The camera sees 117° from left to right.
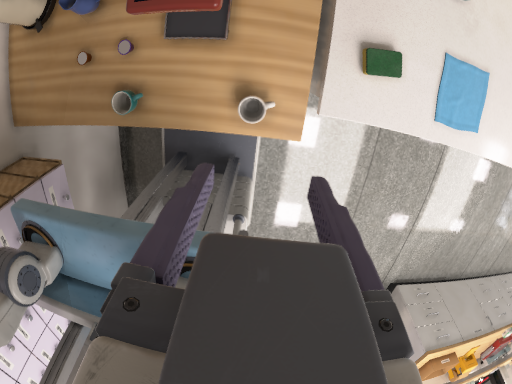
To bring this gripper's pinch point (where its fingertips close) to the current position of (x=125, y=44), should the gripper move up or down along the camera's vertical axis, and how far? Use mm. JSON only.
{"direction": "up", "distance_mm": 351}

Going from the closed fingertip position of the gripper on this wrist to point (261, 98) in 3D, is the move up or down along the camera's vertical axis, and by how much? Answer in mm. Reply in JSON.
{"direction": "up", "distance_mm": 215}

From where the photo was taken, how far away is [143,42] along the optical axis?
1.641ft

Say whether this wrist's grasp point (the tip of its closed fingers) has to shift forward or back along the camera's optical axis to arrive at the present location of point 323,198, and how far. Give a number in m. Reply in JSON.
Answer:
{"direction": "back", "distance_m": 0.031}

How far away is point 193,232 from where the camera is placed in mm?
118

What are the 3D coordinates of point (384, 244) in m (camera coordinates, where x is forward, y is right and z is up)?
(1.910, 1.096, -0.448)

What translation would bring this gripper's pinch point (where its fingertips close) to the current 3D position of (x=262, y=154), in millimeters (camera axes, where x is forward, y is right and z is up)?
(1413, 37, 231)

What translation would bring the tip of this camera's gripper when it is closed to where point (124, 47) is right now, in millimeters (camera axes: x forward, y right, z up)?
(311, -324, 344)

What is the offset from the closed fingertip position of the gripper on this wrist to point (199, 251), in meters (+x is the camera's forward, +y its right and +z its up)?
(-0.123, -0.015, -0.019)

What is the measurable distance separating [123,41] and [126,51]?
29mm

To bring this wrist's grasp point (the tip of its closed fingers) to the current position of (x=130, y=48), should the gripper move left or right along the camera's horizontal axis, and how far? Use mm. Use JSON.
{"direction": "left", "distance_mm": 307}

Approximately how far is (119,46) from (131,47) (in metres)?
0.032

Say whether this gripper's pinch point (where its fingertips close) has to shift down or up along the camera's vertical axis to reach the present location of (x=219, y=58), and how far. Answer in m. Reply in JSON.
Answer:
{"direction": "up", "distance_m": 0.305}

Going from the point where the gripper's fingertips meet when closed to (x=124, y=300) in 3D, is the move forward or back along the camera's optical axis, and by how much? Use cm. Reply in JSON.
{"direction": "back", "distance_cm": 11.4}

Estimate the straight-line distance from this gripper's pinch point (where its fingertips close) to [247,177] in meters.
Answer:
1.240

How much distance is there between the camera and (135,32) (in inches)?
19.14

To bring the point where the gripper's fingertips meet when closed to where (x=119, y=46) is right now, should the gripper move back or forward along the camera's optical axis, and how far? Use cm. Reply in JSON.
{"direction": "forward", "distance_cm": 30.9}

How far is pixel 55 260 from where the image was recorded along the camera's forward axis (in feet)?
1.231

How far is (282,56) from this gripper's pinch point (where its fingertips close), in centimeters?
46.8

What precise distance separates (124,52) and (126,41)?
0.093 feet
